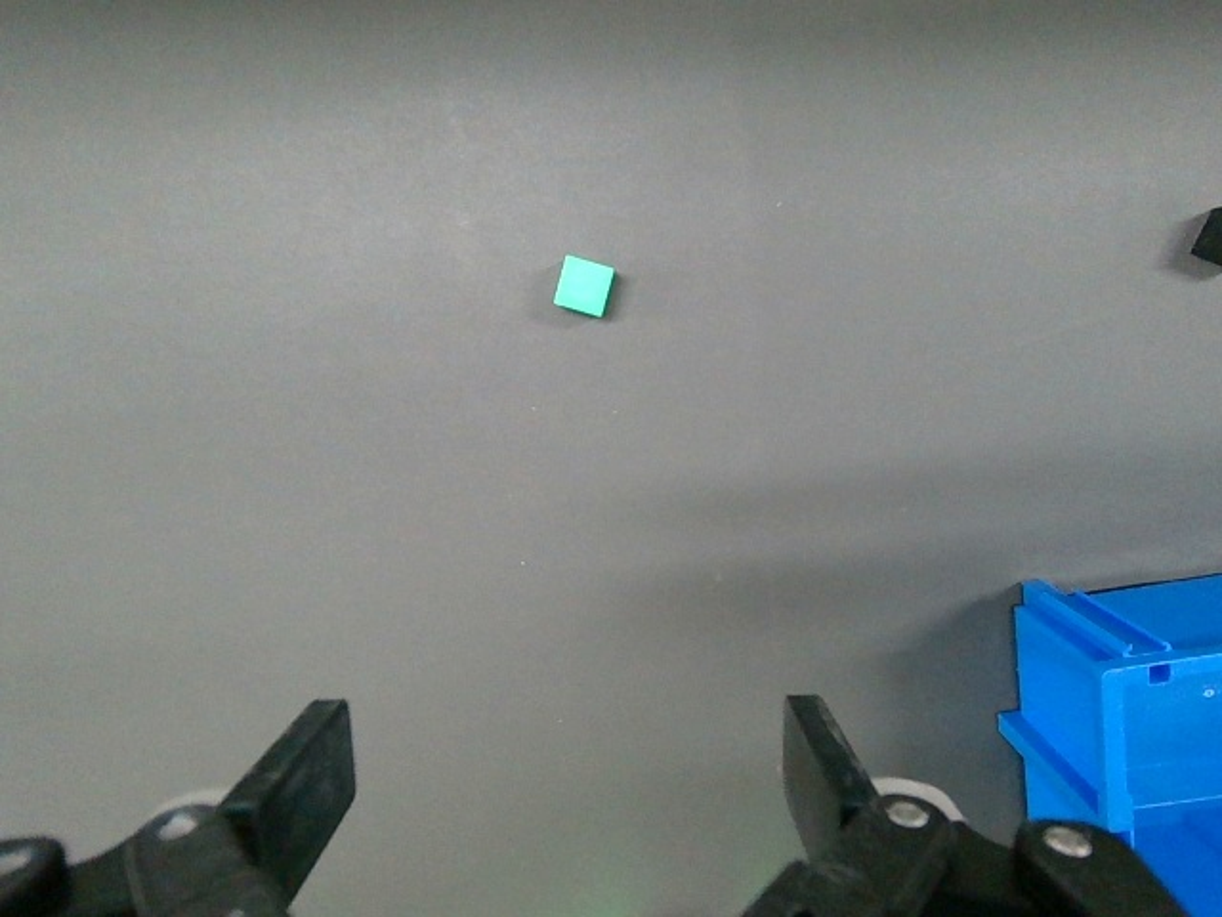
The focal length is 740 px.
Question: Is the green cube at column 585, row 287 more than 0.02 meters wide, edge to edge? Write 1 for yes and 0 for no.
Answer: 1

Question: Tell me how far into the scene the green cube at column 585, row 287 sits, measured from the camera. Use meters.
Answer: 0.541 meters.

